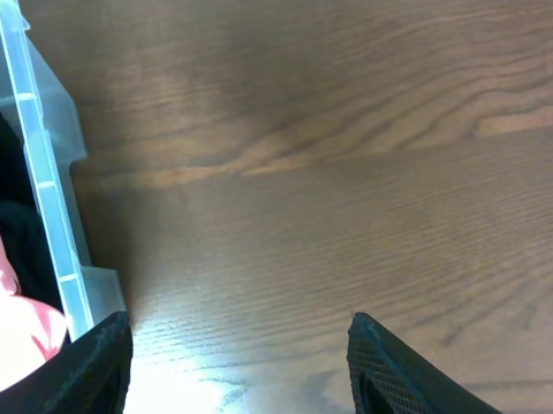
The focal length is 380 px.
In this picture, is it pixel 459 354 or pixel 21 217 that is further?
pixel 459 354

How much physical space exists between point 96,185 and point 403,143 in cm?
28.4

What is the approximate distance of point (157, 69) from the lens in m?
0.34

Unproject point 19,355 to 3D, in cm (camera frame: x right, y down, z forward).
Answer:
(-12.4, 7.2, 16.8)

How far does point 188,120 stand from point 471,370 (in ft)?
1.11

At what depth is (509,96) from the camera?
381 mm

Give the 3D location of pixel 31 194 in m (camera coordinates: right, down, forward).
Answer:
(-0.156, -0.008, 0.223)

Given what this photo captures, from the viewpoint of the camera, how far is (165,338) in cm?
31.3

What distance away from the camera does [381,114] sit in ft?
1.19

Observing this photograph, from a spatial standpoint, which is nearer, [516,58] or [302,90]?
[302,90]

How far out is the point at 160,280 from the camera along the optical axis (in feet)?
1.04

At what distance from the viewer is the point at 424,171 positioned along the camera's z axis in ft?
1.18

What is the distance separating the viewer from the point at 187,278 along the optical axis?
32.1 centimetres

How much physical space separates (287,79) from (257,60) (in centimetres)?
3.4

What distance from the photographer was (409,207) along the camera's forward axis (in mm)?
355

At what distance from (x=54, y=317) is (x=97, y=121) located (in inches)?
7.97

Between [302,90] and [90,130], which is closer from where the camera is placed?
[90,130]
